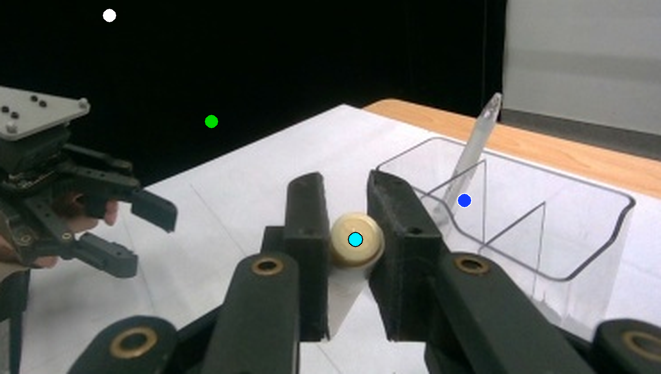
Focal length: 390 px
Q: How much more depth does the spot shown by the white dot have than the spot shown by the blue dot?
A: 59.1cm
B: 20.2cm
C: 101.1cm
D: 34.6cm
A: A
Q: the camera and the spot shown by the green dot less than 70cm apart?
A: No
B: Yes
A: A
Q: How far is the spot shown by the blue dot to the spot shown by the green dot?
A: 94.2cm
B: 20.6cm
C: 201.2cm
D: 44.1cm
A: A
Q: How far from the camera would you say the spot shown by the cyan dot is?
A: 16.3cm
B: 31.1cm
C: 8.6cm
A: C
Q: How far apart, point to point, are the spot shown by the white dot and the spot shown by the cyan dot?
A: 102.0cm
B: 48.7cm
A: A
